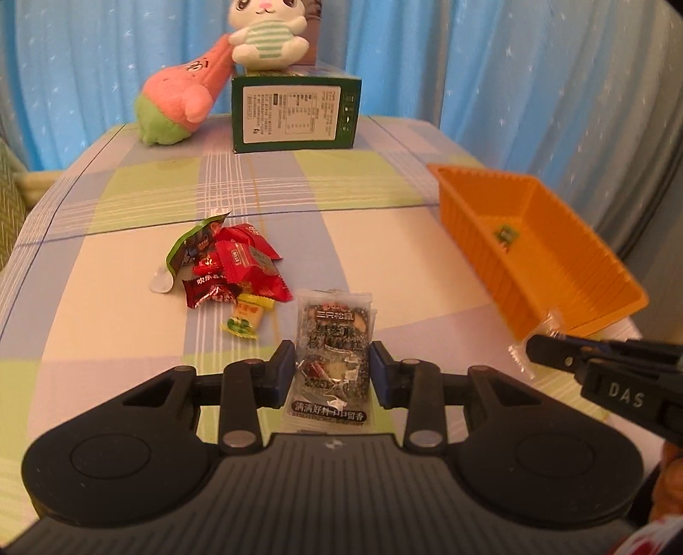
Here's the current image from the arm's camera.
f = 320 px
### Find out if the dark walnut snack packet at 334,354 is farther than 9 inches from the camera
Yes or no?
No.

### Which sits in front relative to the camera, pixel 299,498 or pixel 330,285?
Pixel 299,498.

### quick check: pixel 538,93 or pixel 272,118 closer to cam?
Pixel 272,118.

